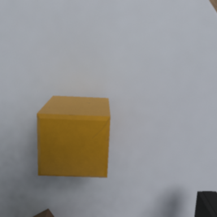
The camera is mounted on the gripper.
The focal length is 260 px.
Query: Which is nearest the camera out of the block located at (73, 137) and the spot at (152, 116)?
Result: The block located at (73, 137).
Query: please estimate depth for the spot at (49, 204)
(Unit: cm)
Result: About 14.8 centimeters.
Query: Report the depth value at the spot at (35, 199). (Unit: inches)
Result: About 5.8 inches.
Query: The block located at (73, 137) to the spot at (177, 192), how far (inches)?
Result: About 3.1 inches.
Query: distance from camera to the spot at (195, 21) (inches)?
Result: About 4.9 inches.
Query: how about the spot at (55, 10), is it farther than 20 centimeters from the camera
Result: Nope.
